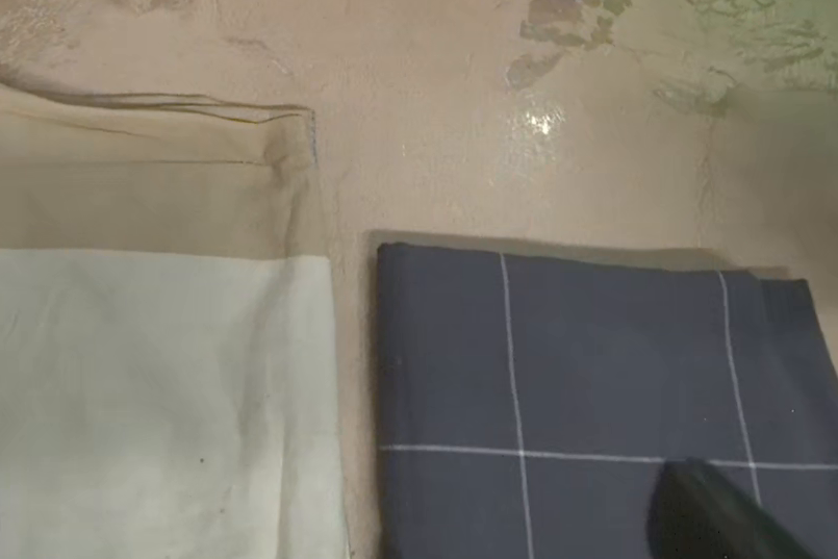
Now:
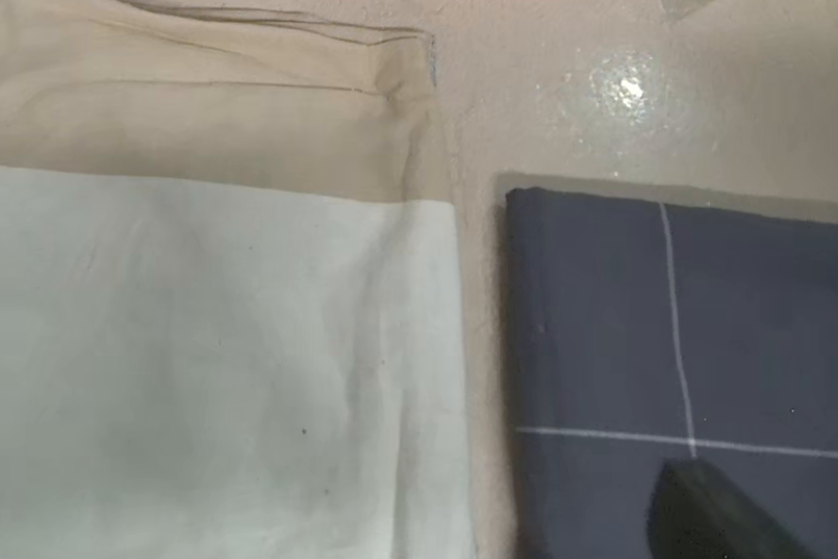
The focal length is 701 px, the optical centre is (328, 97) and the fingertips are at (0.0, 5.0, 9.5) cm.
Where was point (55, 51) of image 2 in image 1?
out of view
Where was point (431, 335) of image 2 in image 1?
[309, 371]
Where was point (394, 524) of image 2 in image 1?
[278, 533]
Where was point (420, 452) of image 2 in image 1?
[299, 470]
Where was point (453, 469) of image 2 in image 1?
[327, 483]
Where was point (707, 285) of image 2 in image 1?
[539, 323]
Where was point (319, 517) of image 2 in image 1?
[214, 533]
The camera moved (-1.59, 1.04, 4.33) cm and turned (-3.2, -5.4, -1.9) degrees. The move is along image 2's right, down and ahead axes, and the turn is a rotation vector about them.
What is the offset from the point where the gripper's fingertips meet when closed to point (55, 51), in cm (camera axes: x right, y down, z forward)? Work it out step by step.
Same point in image 1: out of view, so can't triangulate
Estimated depth ~ 22.4 cm
Right of the camera = (x - centre x) * depth / focal length = (55 - 328) * 22.4 / 701 = -8.7 cm
Down from the camera = (y - centre y) * depth / focal length = (51 - 97) * 22.4 / 701 = -1.5 cm
From the fingertips = (right, down, depth) - fingertips = (-8.7, -1.5, 22.4) - (0.0, 5.0, 9.5) = (-8.7, -6.5, 12.9) cm
Between the fingers? no
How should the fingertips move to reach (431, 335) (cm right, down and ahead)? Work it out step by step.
Same point in image 1: (309, 371)
Lens distortion: small
With the camera's turn undone = (309, 371) rotated by (3.2, 5.4, 1.9) degrees = (367, 327)
Parallax in x = 367 - 431 = -64 px
Pixels from centre = 367 - 328 = 39 px
Depth = (focal length * move right - pixels from centre * move ahead) / parallax = (701 * (-1.59) - 39 * 4.33) / (-64) = (-1114.59 - 168.87) / (-64) = -1283.46 / (-64) = 20.1 cm
Right of the camera ~ 2.9 cm
Down from the camera ~ 6.4 cm
From the fingertips = (right, down, depth) - fingertips = (2.9, 6.4, 20.1) - (0.0, 5.0, 9.5) = (2.9, 1.4, 10.6) cm
Between the fingers? no
